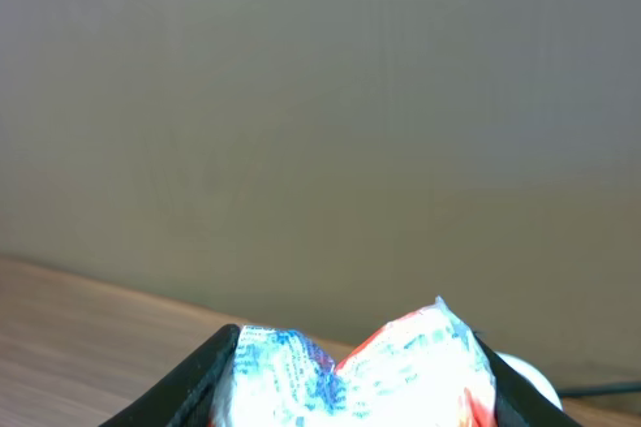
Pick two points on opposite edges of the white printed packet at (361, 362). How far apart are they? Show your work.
Physical span ≈ 4.6 cm
Endpoints: (229, 362), (487, 362)
Span in pixels = 487 - 229 = 258 px
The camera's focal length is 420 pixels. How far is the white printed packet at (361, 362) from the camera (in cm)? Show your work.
Depth = focal length * physical span / span in pixels = 420 * 4.6 / 258 = 7.5 cm
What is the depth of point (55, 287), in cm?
46.0
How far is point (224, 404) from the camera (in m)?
0.071
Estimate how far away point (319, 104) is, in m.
0.277
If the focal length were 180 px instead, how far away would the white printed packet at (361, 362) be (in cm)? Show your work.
Depth = focal length * physical span / span in pixels = 180 * 4.6 / 258 = 3.2 cm
